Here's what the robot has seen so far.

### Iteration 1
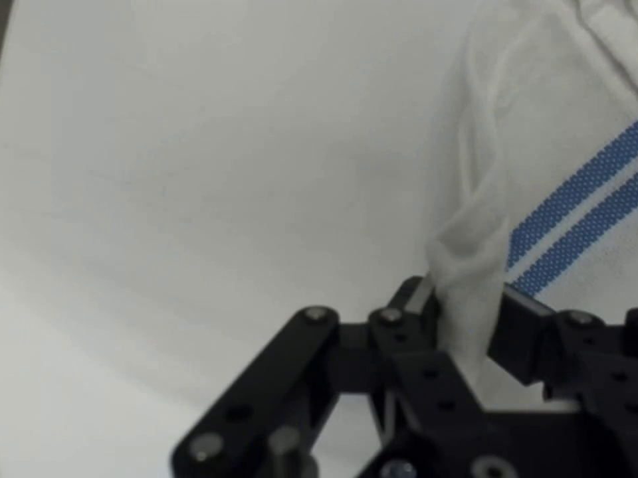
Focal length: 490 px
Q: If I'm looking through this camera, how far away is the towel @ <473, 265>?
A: about 148mm
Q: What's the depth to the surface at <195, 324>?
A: about 204mm

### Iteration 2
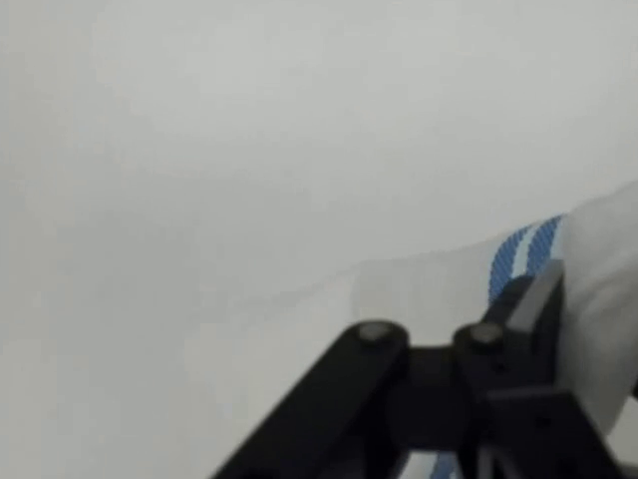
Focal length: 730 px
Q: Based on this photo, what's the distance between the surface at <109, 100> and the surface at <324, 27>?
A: about 160mm
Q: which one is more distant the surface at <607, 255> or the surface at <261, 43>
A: the surface at <261, 43>

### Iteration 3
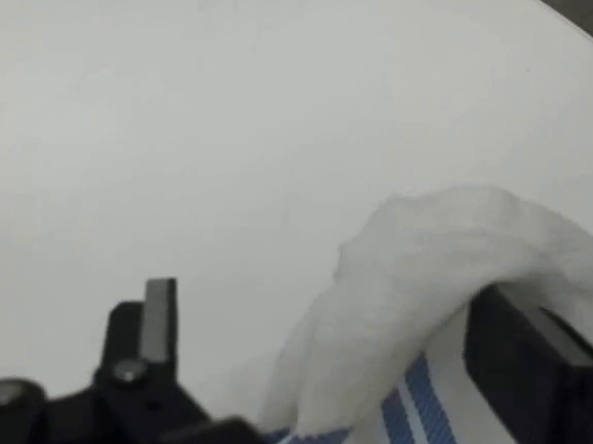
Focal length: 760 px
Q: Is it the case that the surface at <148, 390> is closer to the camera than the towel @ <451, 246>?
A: yes
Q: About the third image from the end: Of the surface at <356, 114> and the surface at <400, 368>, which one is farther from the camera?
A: the surface at <356, 114>

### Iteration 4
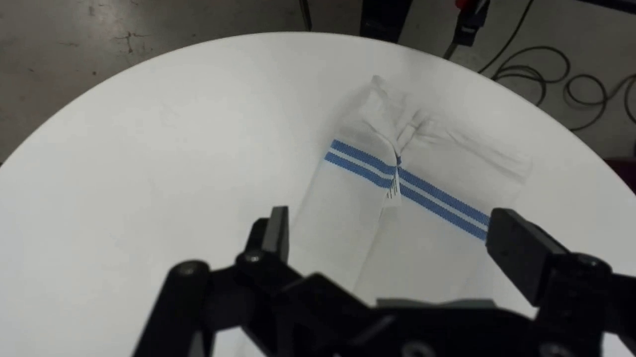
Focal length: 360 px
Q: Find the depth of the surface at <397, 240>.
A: about 393mm
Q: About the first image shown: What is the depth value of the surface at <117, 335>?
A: about 208mm
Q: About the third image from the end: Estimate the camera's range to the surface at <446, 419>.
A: about 118mm
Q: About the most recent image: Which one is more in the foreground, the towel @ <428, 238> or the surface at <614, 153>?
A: the towel @ <428, 238>
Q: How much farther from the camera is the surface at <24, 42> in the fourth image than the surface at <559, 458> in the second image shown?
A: 1156mm
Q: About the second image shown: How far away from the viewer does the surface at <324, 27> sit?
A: about 405mm
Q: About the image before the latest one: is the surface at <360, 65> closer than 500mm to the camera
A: yes
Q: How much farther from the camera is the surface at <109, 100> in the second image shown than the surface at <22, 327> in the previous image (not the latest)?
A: 154mm
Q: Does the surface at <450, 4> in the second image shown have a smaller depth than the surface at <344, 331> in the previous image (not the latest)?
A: no
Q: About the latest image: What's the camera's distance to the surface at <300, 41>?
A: about 419mm
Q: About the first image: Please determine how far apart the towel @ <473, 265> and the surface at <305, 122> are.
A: about 80mm
